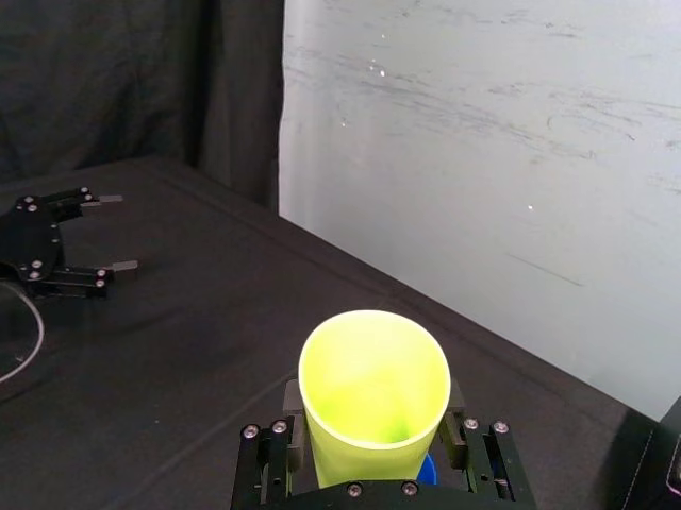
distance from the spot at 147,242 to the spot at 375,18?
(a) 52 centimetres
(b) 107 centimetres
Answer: (a)
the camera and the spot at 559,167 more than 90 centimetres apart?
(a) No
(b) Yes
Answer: (a)
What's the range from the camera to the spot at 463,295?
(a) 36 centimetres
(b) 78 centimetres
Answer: (b)
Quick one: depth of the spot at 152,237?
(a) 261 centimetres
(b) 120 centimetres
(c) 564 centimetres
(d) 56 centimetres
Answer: (d)
